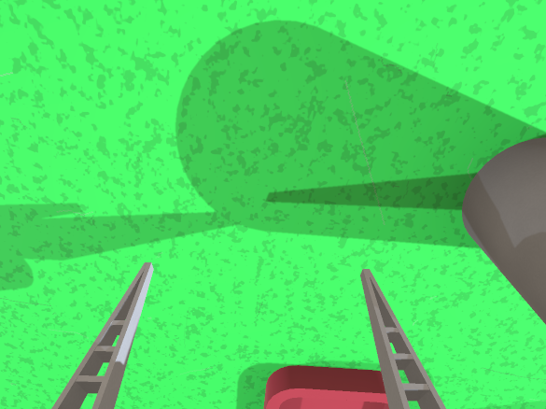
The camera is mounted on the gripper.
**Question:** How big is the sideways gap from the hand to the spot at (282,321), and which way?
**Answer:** right by 1.3 cm

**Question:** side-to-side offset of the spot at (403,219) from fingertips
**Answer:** right by 7.3 cm

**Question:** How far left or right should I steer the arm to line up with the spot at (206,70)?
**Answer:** left by 2.2 cm

